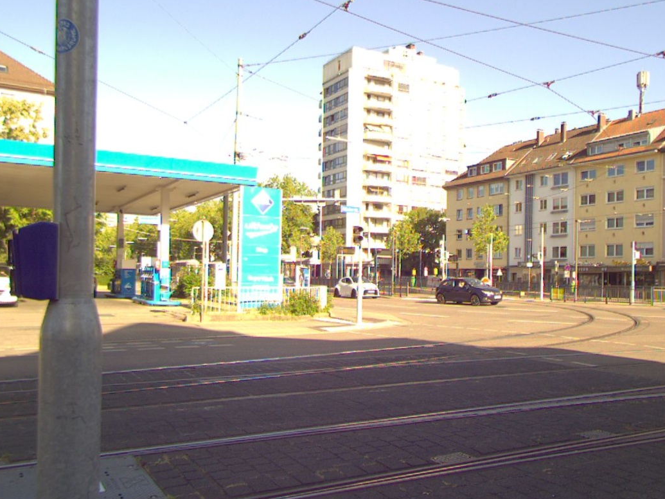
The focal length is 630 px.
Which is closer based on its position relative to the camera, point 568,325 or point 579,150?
point 568,325

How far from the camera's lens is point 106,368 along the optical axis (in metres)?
8.67

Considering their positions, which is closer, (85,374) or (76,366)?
(85,374)

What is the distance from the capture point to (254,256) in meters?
19.9

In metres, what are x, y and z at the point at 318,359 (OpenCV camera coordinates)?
(-0.21, 1.63, 9.71)

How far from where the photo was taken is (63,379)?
25.2 feet

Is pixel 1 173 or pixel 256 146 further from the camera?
pixel 256 146

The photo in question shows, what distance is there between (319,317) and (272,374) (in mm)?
10968

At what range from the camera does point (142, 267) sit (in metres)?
27.3

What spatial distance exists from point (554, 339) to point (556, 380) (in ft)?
18.2

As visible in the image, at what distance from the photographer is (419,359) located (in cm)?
987

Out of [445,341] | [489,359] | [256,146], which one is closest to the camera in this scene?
[489,359]

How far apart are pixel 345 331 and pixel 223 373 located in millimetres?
6964

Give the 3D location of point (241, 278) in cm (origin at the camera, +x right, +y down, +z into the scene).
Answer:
(-283, 89, 1971)

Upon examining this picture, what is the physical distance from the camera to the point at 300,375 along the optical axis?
8052 mm

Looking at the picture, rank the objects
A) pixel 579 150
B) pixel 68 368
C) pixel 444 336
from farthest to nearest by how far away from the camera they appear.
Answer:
pixel 579 150 → pixel 444 336 → pixel 68 368

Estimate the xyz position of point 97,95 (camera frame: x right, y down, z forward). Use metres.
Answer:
(-0.63, -0.39, 1.72)

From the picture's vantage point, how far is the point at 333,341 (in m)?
12.6

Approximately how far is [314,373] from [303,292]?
11.4 metres

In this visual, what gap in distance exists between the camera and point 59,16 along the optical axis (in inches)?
67.4

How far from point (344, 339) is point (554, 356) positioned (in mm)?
4254

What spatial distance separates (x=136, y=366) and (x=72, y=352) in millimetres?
2568

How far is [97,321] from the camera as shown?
1631cm
